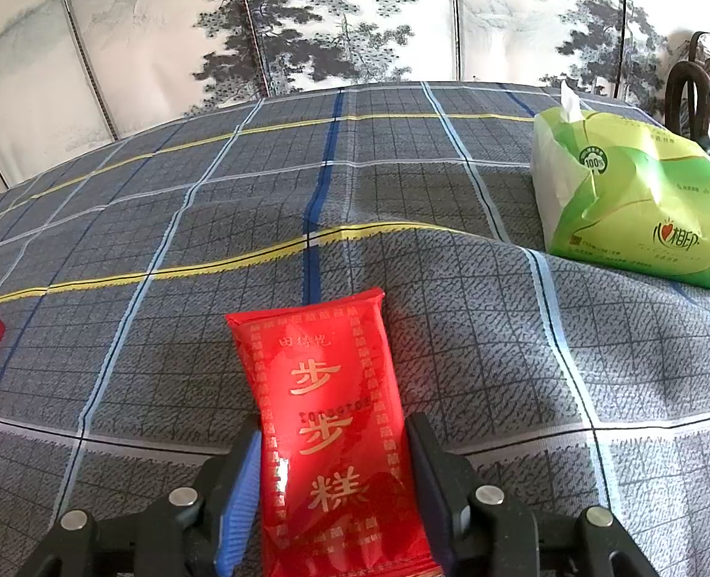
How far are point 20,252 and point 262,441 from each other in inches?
14.33

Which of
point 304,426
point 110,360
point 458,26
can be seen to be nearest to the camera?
point 304,426

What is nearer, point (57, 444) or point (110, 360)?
point (57, 444)

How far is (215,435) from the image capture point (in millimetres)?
130

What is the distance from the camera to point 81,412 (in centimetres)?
14.0

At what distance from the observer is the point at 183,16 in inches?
26.38

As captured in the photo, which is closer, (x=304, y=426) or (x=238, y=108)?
(x=304, y=426)

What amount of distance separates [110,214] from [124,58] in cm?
80.4

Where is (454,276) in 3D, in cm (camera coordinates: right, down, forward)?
(4.4, -0.6, 16.4)

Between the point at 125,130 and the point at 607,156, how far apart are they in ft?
3.739

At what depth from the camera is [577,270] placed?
0.149 meters

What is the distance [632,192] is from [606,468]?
129mm

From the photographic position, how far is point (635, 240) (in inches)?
5.94

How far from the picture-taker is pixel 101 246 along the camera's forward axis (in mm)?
242

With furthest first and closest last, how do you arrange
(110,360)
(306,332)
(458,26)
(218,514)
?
(458,26) > (110,360) > (306,332) > (218,514)

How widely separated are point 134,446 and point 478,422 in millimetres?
136

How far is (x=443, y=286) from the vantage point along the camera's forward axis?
163 mm

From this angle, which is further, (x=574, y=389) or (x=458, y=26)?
(x=458, y=26)

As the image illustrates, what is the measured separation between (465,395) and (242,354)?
3.15 inches

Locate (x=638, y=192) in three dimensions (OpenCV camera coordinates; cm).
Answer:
(14.0, -5.1, 14.6)

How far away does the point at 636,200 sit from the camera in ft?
0.481

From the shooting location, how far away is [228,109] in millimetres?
446

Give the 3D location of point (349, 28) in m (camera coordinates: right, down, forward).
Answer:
(-0.004, -0.620, 0.750)
